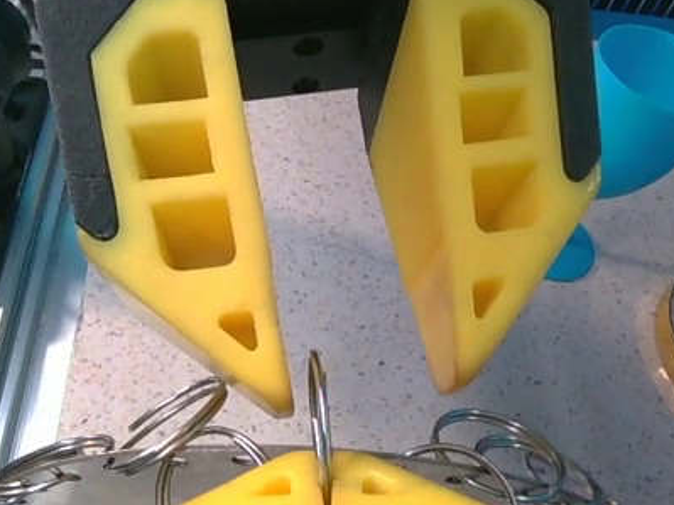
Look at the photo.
> From the camera, how far is the surface at (477, 4) (centimeters)?
10.1
> Where along the depth axis is the surface at (494, 85), counting from the camera (centimeters)?
10.1
> Depth reading at the surface at (460, 200) (centimeters)?
10.0
> Is the surface at (29, 98) less than 120 centimeters away from where the picture was taken? (Y/N)
Y
> How far from the surface at (102, 43) is the surface at (97, 284) (centimeters)?
35.7
